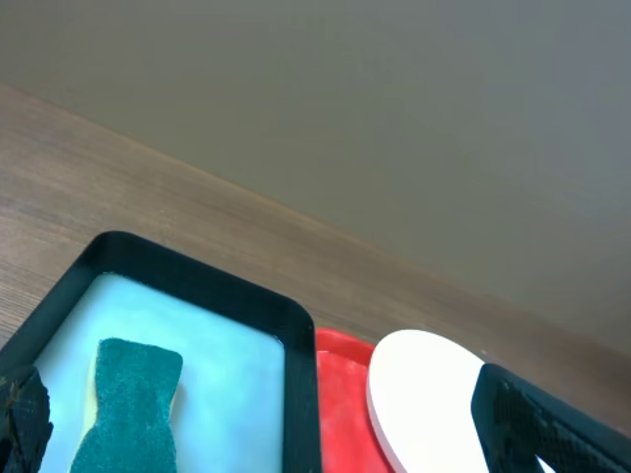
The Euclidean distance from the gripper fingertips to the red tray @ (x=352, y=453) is 25.9 cm.
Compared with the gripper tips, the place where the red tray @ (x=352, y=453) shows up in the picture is lower.
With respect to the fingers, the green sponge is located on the left.
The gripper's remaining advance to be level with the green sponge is 8.1 cm.
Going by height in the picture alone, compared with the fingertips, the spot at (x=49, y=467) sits lower.
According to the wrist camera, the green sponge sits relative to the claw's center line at 12.3 cm down.
